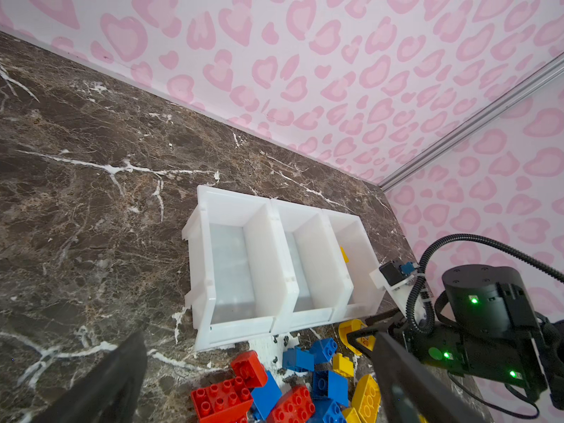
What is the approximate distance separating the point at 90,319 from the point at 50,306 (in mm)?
39

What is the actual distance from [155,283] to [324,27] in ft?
1.716

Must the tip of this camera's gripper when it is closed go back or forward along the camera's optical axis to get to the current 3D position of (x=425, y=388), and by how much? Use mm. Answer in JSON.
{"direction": "back", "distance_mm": 23}

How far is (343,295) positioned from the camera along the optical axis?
0.399 meters

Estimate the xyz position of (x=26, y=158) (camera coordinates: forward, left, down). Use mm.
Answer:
(260, 315, -62)

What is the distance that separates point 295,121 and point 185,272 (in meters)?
0.467

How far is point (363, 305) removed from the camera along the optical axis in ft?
1.472

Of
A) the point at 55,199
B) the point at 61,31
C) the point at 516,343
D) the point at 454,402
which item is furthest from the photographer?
the point at 61,31

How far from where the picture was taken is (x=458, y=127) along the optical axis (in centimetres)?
79.7

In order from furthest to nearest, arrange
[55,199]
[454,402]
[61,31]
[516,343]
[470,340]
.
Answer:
[61,31] → [470,340] → [516,343] → [55,199] → [454,402]

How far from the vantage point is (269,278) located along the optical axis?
0.347 m

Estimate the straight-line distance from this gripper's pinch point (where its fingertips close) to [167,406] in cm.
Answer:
23.1

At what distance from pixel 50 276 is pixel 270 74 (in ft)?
1.646

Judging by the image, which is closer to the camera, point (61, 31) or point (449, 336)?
point (449, 336)

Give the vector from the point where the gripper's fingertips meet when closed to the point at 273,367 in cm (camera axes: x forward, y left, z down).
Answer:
(23.8, 0.5, 15.5)

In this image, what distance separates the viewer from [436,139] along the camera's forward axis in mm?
825

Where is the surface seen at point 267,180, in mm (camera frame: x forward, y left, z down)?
(530, 37, -65)

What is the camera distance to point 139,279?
0.911 ft

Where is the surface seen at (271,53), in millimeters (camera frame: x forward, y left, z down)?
(485, 25, -303)

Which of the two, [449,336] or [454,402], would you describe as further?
[449,336]

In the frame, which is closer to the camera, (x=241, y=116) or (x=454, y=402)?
(x=454, y=402)

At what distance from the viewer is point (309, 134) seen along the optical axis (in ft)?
2.230

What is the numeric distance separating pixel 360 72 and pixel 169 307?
59.7 centimetres

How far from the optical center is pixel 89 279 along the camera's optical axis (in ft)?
0.806

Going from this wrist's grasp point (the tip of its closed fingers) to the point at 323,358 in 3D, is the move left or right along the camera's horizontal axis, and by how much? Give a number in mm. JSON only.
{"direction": "right", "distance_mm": 68}

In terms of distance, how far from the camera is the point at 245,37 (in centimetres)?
44.8

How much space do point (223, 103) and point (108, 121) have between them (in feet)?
0.838
